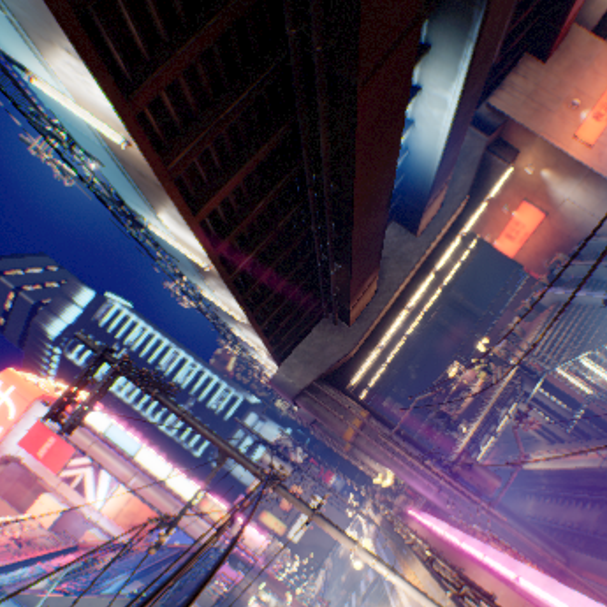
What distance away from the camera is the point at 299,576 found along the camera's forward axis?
52006 millimetres

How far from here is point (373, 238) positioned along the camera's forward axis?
19.0 m

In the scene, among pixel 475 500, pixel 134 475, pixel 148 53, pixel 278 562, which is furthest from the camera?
pixel 278 562

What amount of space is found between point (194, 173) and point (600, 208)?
81.2 feet

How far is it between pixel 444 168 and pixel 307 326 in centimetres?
874

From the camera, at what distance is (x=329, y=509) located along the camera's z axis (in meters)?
68.6

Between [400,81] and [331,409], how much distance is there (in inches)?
637

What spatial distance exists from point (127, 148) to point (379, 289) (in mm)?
18783

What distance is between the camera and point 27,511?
46.8 metres

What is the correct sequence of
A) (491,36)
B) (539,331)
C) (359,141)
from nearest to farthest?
(359,141) → (491,36) → (539,331)

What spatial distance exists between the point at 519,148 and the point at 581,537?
65.4 feet

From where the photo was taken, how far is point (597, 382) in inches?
947

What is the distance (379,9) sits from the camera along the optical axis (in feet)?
30.0

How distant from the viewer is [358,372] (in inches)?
1063

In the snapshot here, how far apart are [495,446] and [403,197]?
113 ft

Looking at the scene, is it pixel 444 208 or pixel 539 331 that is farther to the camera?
pixel 539 331

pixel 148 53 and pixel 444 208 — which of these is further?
pixel 444 208

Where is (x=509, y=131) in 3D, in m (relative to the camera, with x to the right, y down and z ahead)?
(10.52, -8.60, 28.74)

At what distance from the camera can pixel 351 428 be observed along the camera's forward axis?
82.1ft

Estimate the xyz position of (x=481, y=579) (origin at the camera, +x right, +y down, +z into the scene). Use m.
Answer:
(3.20, 4.97, 9.44)

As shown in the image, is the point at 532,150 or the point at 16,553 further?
the point at 16,553

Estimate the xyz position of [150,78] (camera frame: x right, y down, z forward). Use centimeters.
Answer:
(-205, -304, 829)

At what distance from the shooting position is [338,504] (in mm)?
68382
